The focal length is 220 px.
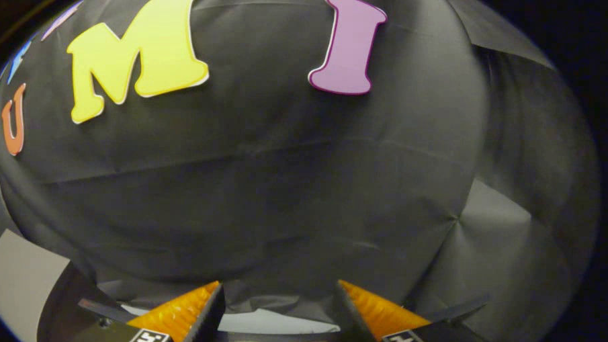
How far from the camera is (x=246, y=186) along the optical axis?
470 mm

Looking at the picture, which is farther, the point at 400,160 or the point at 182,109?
the point at 400,160

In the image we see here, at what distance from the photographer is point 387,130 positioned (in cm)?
43.4

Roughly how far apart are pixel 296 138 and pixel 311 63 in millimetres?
179

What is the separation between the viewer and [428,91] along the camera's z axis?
370mm

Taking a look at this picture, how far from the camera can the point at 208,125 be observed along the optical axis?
38.4 cm

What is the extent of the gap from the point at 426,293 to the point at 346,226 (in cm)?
37.6

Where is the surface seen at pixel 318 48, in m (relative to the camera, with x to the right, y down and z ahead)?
(0.034, -0.270, 0.346)

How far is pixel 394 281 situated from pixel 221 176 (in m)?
0.609

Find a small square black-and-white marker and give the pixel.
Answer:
(149,340)

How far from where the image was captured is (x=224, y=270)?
1.939 ft

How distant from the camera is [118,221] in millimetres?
428

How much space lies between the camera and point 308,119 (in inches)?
16.66

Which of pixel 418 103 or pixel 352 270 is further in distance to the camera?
pixel 352 270

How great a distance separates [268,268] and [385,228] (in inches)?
15.20

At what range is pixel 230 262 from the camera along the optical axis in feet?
1.898

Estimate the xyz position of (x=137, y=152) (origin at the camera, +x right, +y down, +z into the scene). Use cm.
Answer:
(-35.3, -6.3, 36.3)
